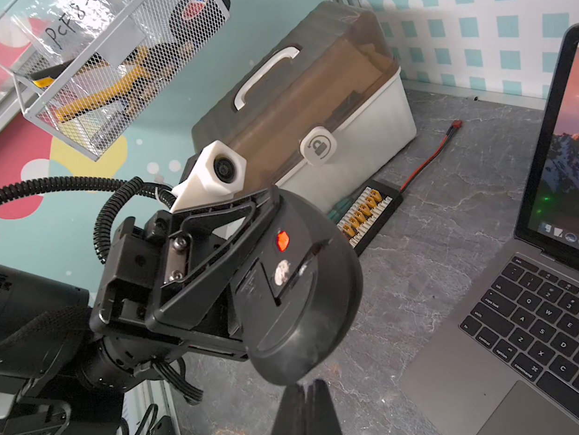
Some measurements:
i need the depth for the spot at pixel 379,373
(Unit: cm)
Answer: 37.6 centimeters
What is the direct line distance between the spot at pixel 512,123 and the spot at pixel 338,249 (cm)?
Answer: 48.2 centimeters
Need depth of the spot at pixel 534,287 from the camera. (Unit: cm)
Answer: 32.3 centimeters
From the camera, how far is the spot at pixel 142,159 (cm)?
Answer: 57.5 centimeters
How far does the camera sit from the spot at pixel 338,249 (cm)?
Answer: 11.6 centimeters
